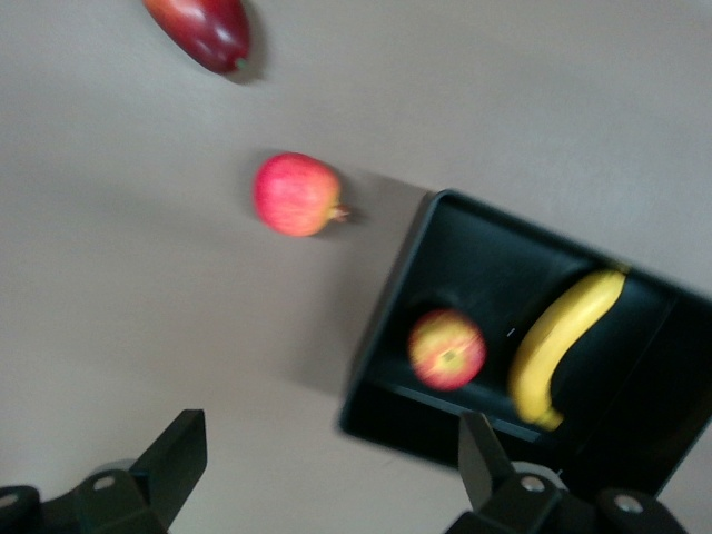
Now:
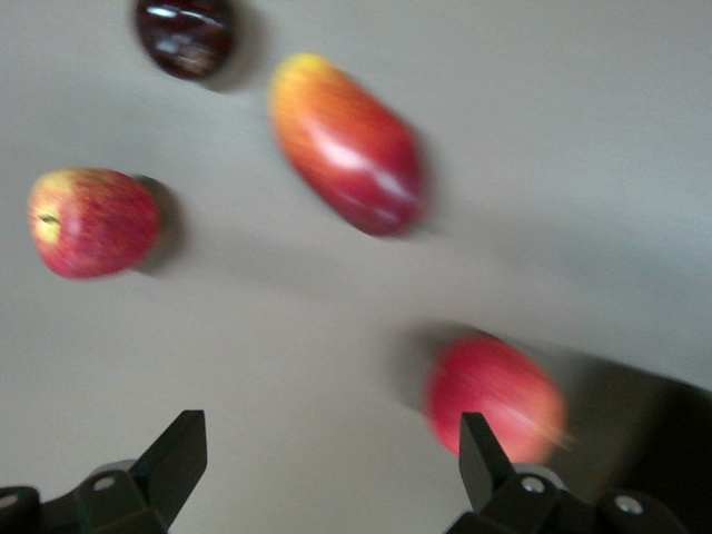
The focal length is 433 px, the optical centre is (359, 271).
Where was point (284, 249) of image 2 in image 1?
[158, 96]
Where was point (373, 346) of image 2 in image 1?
[227, 173]
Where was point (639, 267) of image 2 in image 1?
[404, 112]
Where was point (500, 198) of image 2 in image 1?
[311, 60]
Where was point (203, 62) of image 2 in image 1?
out of view
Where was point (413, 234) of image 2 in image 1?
[253, 85]
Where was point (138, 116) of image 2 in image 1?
out of view
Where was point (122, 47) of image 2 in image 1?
out of view
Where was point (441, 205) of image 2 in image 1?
[271, 64]
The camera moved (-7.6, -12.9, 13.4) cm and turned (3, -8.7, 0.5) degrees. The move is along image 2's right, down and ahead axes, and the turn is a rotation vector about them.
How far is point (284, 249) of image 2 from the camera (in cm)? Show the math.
Match in image 1: (158, 96)
Lens distortion: small
Corrected for the turn = (158, 96) rotated by (-3, 8.7, -0.5) degrees = (235, 132)
Parallax in y = 132 − 249 = -117 px
Pixels from centre = 132 − 271 = -139 px
Depth = (focal length × move down − pixels from centre × move ahead) ÷ parallax = (433 × (-12.9) − (-139) × 13.4) ÷ (-117) = (-5585.7 − (-1862.6)) ÷ (-117) = -3723.1 ÷ (-117) = 31.8 cm
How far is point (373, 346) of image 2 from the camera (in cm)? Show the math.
Match in image 1: (227, 173)
Lens distortion: small
Corrected for the turn = (227, 173) rotated by (-3, 8.7, -0.5) degrees = (296, 200)
Parallax in y = 200 − 346 = -146 px
Pixels from centre = 200 − 271 = -71 px
Depth = (focal length × move down − pixels from centre × move ahead) ÷ parallax = (433 × (-12.9) − (-71) × 13.4) ÷ (-146) = (-5585.7 − (-951.4)) ÷ (-146) = -4634.3 ÷ (-146) = 31.7 cm
